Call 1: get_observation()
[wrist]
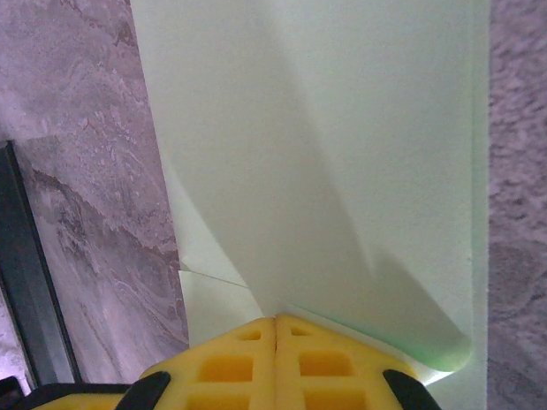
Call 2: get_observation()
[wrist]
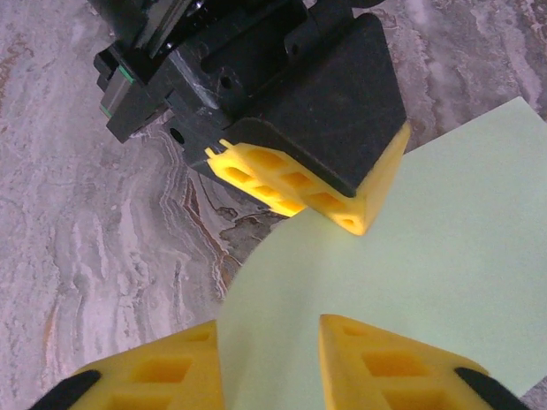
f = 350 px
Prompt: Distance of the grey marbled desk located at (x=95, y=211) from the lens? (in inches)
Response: approx. 6.7 in

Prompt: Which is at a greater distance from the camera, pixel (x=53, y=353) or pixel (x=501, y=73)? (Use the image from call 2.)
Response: pixel (x=501, y=73)

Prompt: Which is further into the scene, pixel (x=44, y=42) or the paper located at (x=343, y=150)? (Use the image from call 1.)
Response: pixel (x=44, y=42)

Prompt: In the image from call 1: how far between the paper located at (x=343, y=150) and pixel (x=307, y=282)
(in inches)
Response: approx. 1.3 in

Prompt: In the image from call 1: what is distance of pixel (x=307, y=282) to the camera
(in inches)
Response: approx. 3.3 in

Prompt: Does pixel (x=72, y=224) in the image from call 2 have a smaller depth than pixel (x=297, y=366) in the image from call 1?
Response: no

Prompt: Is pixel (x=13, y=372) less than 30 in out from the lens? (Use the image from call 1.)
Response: yes

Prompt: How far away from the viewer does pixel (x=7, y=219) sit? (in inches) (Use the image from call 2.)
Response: approx. 6.6 in

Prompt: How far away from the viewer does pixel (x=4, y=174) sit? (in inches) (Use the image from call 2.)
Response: approx. 7.1 in

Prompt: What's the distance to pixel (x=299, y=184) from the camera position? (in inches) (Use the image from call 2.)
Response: approx. 4.1 in

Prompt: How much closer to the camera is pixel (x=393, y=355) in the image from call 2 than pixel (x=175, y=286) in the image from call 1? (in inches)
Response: 2.7 in

